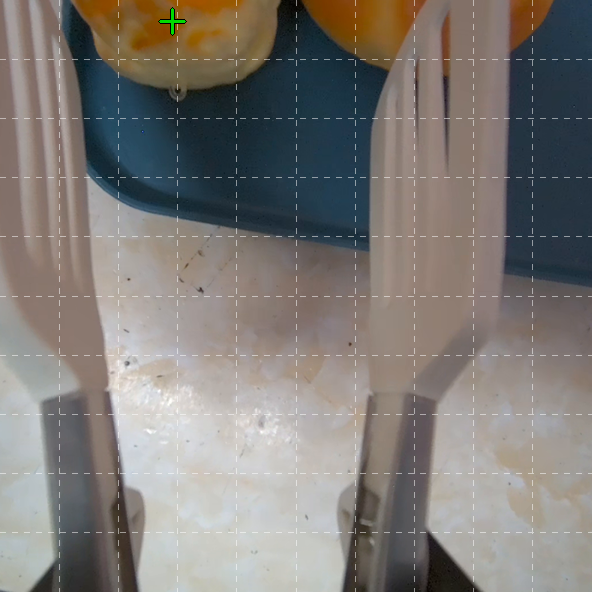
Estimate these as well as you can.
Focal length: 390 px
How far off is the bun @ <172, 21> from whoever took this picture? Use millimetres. ~99 mm
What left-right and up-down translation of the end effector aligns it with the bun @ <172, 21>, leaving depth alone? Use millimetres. left: 18 mm / up: 102 mm
